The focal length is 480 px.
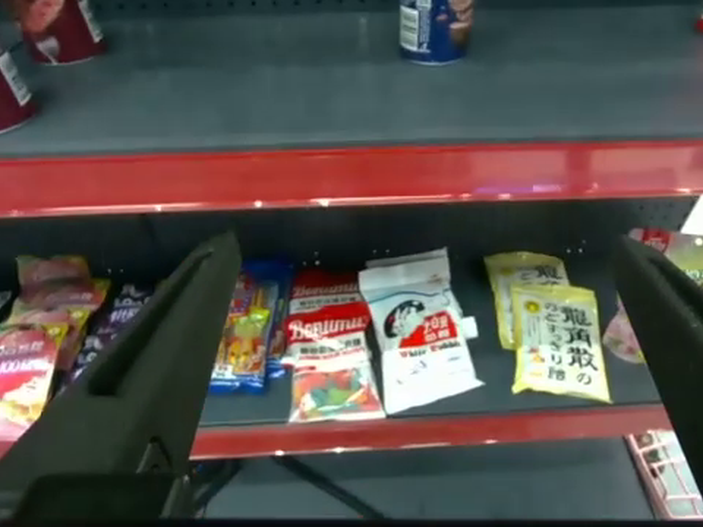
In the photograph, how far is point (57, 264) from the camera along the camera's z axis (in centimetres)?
83.8

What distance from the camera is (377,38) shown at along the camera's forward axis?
1.632ft

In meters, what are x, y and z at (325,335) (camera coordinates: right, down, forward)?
(-0.036, 0.103, 0.684)

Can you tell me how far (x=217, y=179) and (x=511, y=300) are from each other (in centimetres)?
52.1

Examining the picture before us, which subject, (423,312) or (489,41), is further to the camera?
(423,312)

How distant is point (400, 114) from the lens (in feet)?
1.208

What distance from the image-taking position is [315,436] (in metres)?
0.644

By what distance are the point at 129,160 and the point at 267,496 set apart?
809mm

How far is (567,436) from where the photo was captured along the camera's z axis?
647 millimetres

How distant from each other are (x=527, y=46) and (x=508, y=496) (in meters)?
0.830

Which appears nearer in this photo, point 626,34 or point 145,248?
point 626,34

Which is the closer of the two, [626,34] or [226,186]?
[226,186]

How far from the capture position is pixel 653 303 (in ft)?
0.334

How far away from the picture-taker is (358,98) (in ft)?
1.299

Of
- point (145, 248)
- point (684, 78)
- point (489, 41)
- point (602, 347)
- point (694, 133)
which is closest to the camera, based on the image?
point (694, 133)

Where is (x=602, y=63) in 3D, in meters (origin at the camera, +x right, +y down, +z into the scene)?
(0.229, -0.183, 0.424)

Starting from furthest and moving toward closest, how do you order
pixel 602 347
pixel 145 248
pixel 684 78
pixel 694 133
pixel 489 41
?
pixel 145 248, pixel 602 347, pixel 489 41, pixel 684 78, pixel 694 133

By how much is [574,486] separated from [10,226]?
1114 millimetres

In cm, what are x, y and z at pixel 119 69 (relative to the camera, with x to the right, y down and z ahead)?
(-21.5, -18.1, 46.9)

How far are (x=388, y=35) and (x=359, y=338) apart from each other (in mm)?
384

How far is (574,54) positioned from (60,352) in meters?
0.753

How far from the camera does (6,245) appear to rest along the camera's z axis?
0.830 meters

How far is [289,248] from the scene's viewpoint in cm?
81.8
